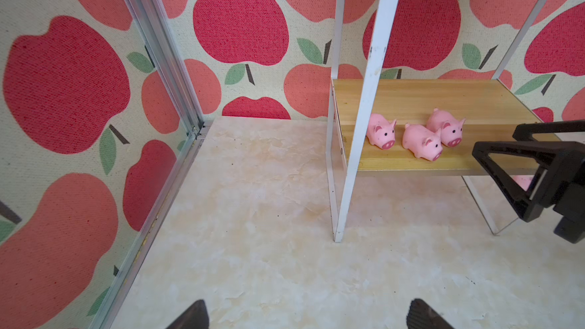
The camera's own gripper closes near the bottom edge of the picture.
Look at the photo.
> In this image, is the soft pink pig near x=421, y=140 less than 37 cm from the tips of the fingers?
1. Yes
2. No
1
